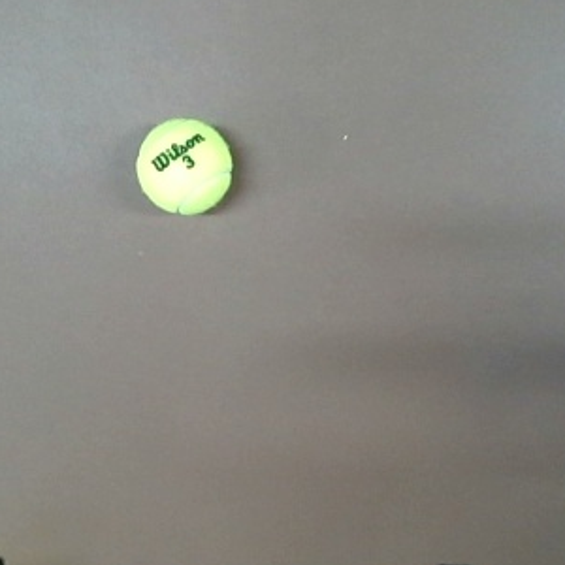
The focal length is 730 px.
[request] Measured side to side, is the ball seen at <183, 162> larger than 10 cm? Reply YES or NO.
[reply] NO
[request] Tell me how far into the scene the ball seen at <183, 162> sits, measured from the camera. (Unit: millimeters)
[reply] 506 mm
